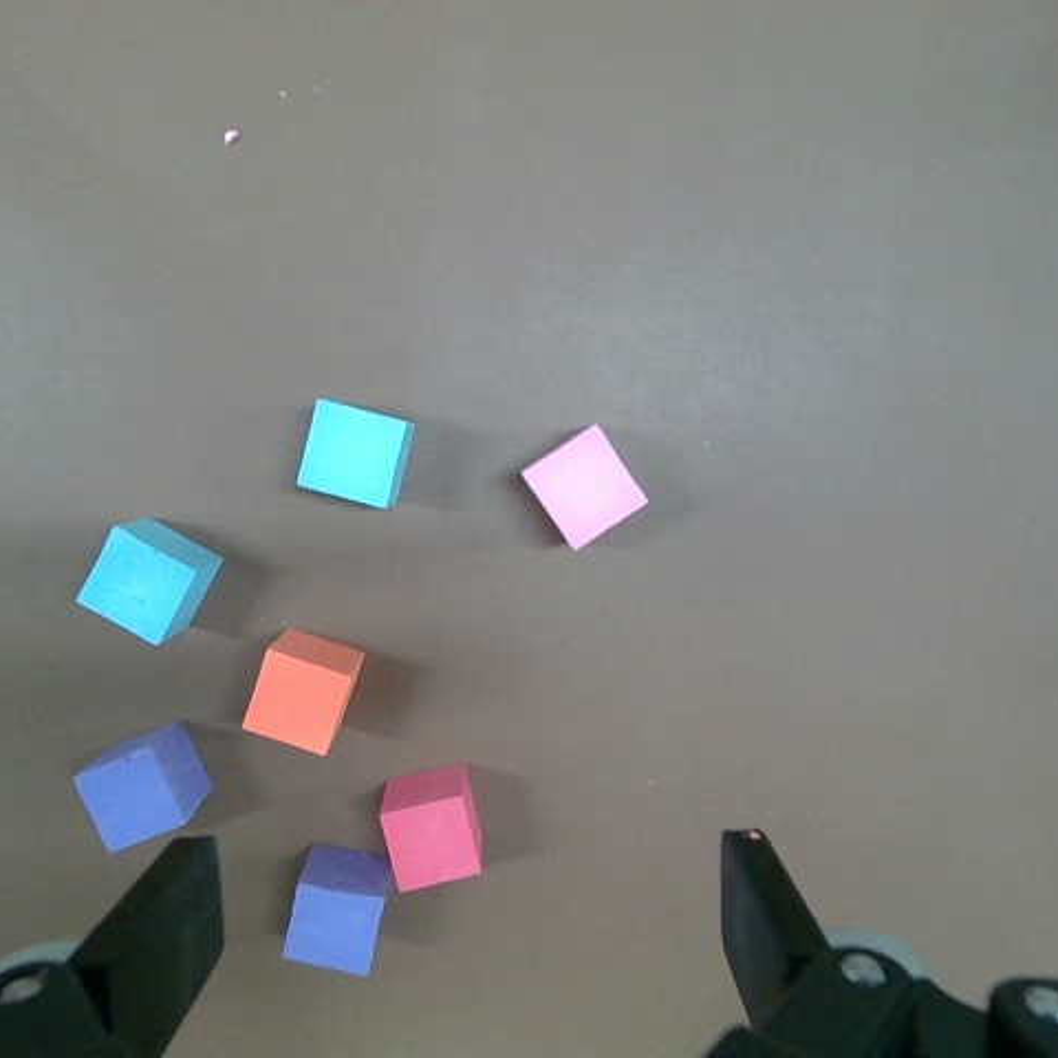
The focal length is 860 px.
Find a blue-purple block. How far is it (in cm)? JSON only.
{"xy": [150, 783], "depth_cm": 57.3}
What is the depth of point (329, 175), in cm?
59.2
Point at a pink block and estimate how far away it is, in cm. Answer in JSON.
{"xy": [580, 483], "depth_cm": 55.9}
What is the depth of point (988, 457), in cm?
62.2
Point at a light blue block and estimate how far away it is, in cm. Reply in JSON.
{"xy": [150, 578], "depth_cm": 56.2}
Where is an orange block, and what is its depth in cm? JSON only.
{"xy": [307, 682], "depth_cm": 57.0}
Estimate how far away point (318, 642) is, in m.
0.616
